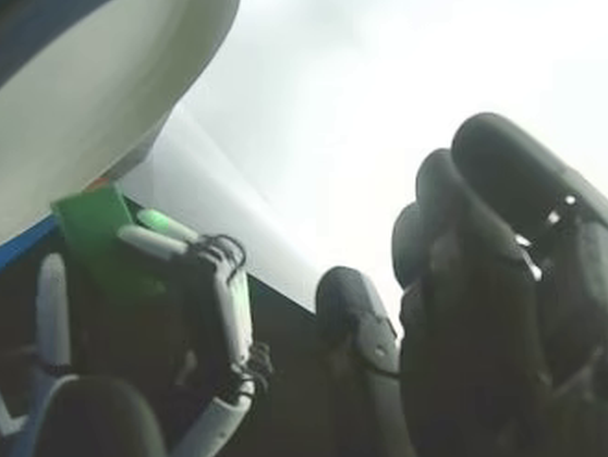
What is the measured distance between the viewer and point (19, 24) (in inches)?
9.05

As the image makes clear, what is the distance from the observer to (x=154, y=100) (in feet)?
1.33

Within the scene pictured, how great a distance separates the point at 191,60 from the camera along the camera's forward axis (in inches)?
15.32

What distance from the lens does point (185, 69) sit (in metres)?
0.39

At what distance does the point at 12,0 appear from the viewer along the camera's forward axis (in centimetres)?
24.2

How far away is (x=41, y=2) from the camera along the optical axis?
0.23m
